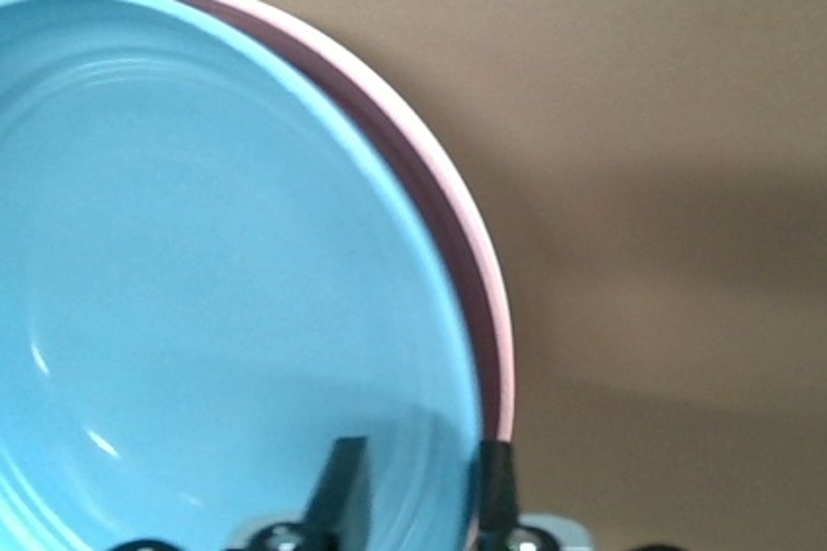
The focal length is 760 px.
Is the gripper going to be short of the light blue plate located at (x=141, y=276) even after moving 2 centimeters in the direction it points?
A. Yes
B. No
A
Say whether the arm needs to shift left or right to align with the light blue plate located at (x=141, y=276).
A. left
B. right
A
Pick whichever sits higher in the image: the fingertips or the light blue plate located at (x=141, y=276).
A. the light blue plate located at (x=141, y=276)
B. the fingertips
A
